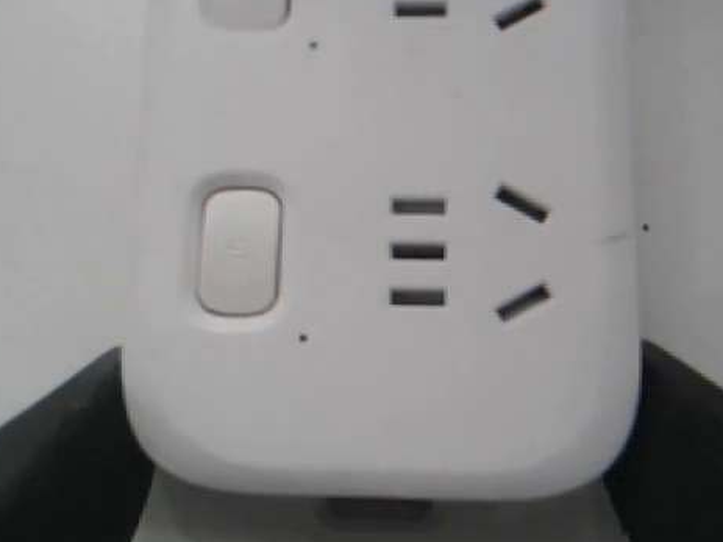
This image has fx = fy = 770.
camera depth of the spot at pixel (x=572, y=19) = 11 cm.
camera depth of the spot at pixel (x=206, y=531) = 13 cm.
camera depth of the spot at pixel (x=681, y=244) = 13 cm.
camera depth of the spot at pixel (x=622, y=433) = 10 cm.
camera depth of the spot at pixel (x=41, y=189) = 14 cm.
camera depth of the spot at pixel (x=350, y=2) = 11 cm.
